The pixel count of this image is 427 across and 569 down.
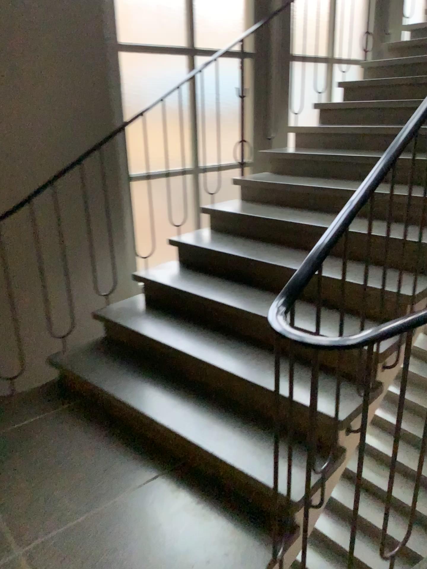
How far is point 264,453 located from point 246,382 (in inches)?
12.7

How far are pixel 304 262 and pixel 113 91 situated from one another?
222cm

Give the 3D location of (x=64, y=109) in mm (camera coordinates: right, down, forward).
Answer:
(-859, -983, 2752)

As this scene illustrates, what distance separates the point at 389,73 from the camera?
4.07 metres

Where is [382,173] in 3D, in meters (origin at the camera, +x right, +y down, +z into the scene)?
(0.53, -0.33, 1.49)

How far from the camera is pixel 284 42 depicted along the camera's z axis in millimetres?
3867

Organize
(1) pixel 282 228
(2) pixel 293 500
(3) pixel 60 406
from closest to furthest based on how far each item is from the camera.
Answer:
(2) pixel 293 500 → (3) pixel 60 406 → (1) pixel 282 228

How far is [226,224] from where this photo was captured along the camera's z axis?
312 centimetres

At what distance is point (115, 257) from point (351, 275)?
173 cm

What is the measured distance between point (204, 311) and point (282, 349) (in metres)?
1.21

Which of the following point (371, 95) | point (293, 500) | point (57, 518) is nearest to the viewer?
point (293, 500)

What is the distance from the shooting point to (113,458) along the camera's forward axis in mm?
2041

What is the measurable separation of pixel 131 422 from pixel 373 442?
119 cm

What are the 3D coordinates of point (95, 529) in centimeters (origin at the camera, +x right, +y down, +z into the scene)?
(-41, 89, 168)

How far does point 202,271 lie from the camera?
2.96 meters

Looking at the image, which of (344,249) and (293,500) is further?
(344,249)

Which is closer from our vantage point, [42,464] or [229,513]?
[229,513]

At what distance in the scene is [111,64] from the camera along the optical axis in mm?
2910

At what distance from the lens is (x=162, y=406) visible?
2141 millimetres

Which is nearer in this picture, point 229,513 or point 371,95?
point 229,513

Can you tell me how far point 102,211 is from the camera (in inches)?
120

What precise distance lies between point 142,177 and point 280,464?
227 centimetres

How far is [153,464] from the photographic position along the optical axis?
6.57ft
